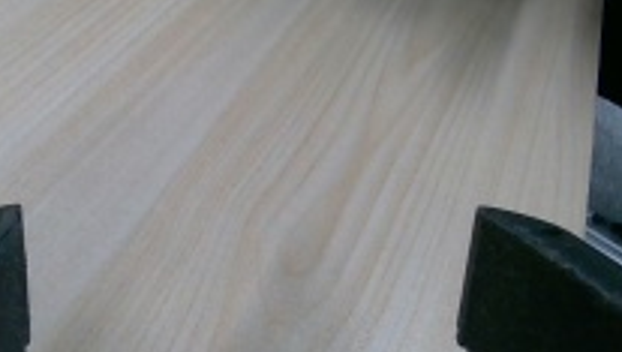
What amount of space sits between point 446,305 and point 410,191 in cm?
3.5

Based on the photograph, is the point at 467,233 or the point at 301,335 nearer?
the point at 301,335

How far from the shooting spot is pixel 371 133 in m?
0.195

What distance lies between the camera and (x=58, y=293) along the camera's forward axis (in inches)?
4.75

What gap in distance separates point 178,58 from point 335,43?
57 millimetres

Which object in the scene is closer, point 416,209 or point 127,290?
point 127,290

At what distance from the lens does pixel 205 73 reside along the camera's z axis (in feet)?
0.595

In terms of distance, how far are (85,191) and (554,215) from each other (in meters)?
0.138

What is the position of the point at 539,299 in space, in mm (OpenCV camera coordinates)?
(29, 16, 89)

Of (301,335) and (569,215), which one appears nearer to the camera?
(301,335)

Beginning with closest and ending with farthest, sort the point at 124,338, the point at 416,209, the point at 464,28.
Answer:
the point at 124,338 < the point at 416,209 < the point at 464,28

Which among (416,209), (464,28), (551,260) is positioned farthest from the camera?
(464,28)

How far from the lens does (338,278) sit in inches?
6.09

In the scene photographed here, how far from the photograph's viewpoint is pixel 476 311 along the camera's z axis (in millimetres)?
102

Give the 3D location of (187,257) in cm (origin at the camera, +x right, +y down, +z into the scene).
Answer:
(-2.7, 1.8, 14.0)

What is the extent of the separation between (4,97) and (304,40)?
3.89 inches

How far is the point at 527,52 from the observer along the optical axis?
266mm

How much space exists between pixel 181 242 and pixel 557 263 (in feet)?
0.263

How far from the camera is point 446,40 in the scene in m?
0.247

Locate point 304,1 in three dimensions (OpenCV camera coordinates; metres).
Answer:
(-0.003, -0.059, 0.226)

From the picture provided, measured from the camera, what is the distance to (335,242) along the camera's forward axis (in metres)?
0.162

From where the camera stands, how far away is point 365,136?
0.193 metres

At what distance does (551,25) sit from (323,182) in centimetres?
16.2
